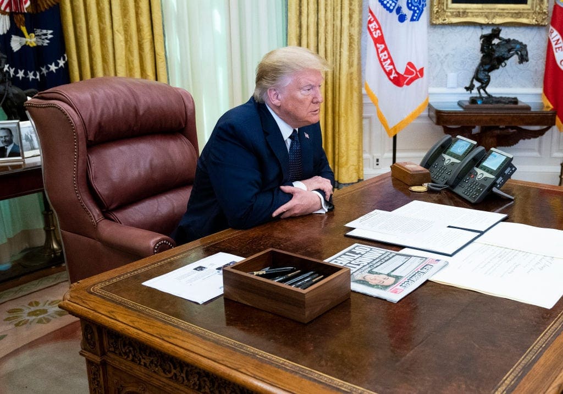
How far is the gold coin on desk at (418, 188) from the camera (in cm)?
228.3
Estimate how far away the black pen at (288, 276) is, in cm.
129.1
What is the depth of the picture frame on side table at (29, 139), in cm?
312.1
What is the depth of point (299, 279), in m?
1.277
